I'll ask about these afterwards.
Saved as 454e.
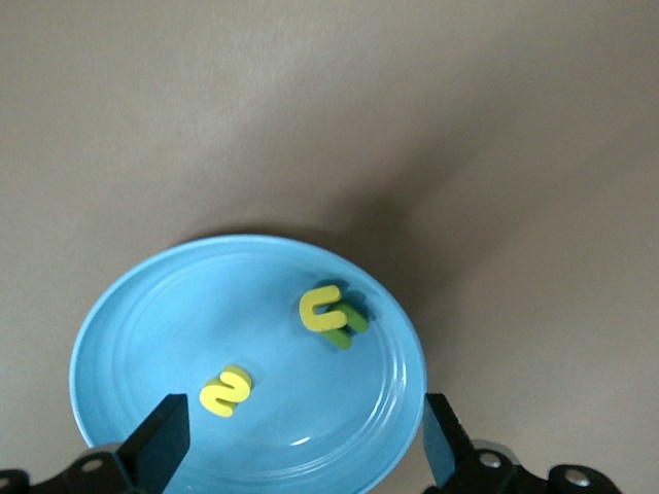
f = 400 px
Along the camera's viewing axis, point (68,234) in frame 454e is 21.4 centimeters out.
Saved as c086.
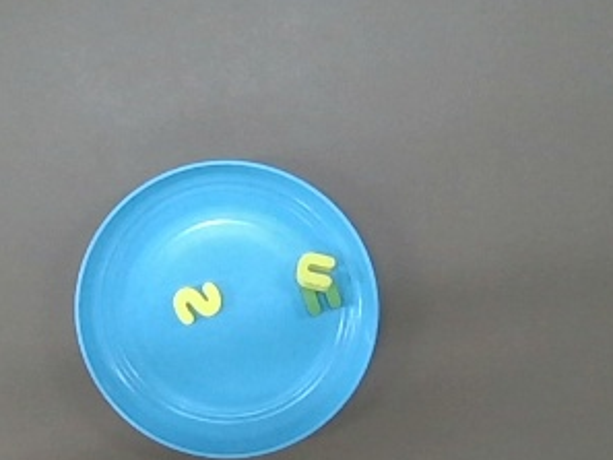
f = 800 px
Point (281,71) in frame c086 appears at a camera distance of 53.4 centimeters.
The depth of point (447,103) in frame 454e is 20.6 centimeters.
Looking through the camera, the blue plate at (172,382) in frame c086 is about 53.3 centimeters away.
